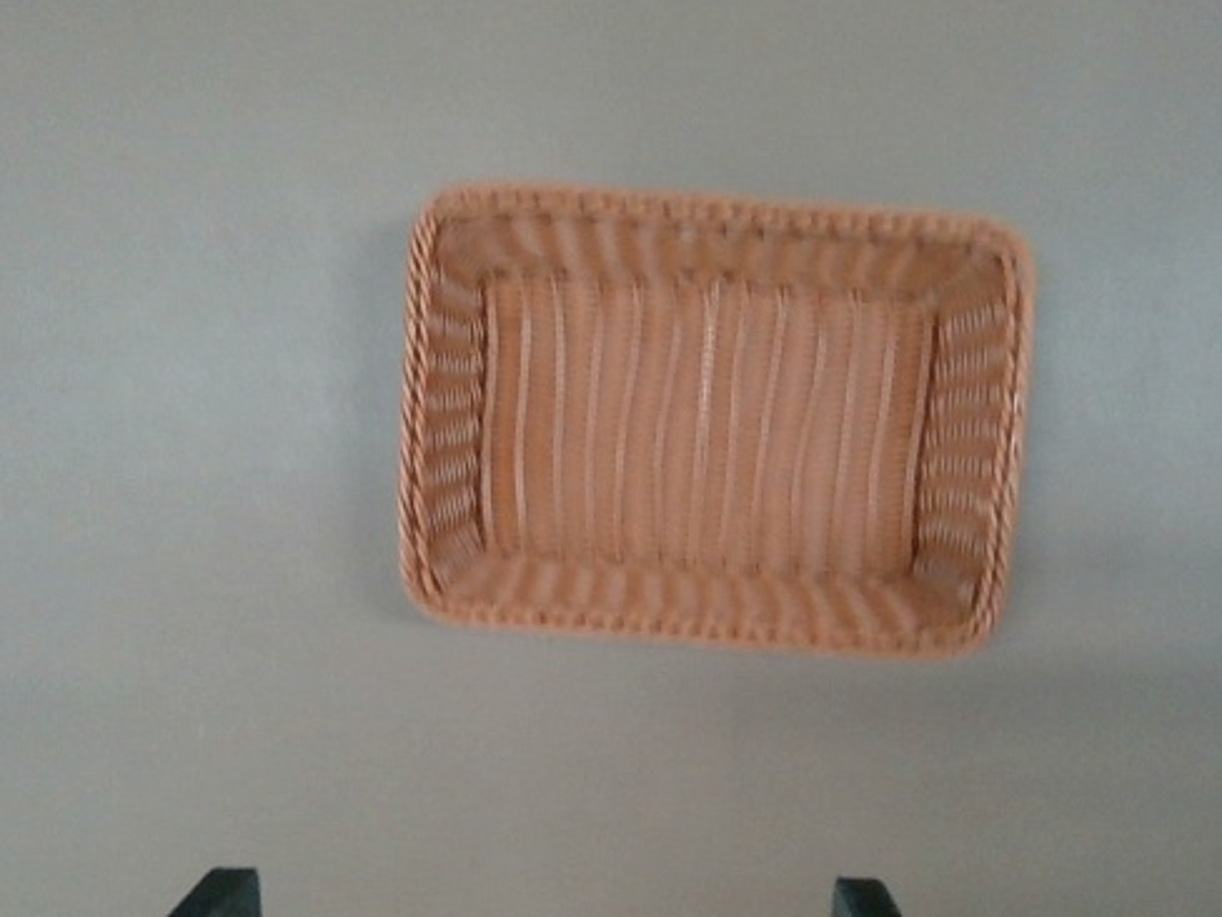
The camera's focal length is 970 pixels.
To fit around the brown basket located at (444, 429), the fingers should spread 24.5 cm.
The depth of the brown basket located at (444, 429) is 56.7 cm.
